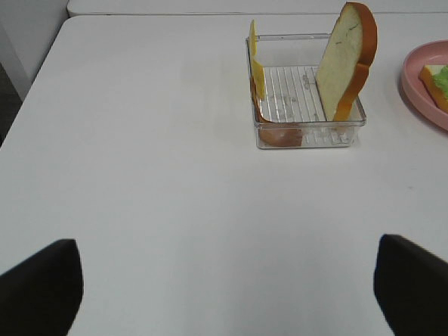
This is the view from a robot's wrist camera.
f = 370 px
Q1. What's the left-right separation from the fingertips to the bread at 347,58? Roughly is fine.
A1. right 6 inches

Q2. If the hand keeps moving straight where it points, how far until the fingertips are level with the bread at 347,58? Roughly is fine.
A2. 14 inches

Q3. In the wrist-mounted camera's frame, is an up or a down shift needed to point at the bread at 347,58?
A3. up

